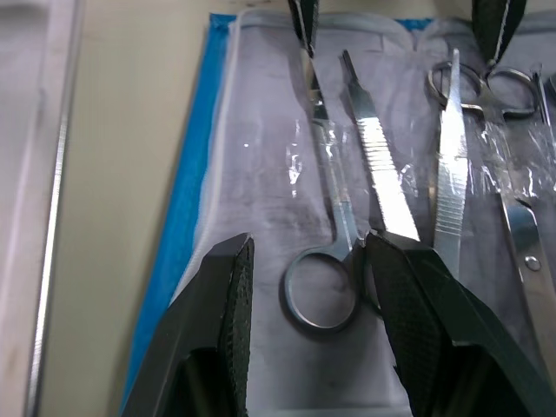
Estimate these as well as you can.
Question: Depth difference? the spot at x=384, y=79 vs. the spot at x=484, y=305.
Answer: Around 7.6 cm.

Question: Can you tell how far the spot at x=205, y=12 is from the camera?
Answer: Around 16.4 cm.

Question: Say the depth of the spot at x=35, y=203.
Answer: Around 11.4 cm.

Question: Please report the distance between the lens and the spot at x=34, y=183.
Answer: Around 11.7 cm.

Question: Can you measure the spot at x=34, y=183 to the spot at x=495, y=185?
Answer: Around 15.9 cm.

Question: I'm wondering how far the spot at x=384, y=79 is from the spot at x=205, y=12.
Answer: Around 9.2 cm.

